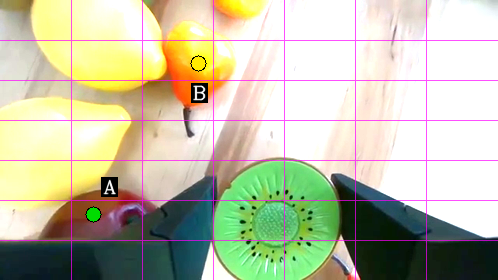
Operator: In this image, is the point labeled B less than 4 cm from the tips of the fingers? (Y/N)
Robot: N
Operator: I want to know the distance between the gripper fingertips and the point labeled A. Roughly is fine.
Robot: Estimated at 7 cm.
